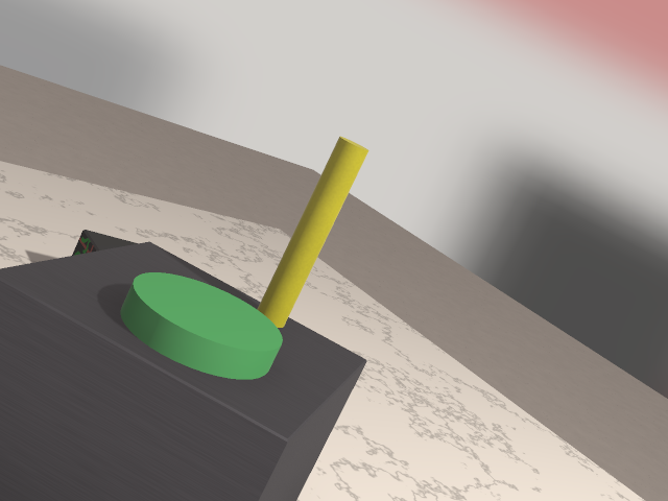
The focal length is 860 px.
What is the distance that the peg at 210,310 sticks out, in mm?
8 millimetres.
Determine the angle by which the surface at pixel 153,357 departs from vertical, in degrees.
88°.
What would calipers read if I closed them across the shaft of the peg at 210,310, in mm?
42 millimetres.
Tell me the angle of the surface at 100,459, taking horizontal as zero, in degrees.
90°.
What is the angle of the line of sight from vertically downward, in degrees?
78°.
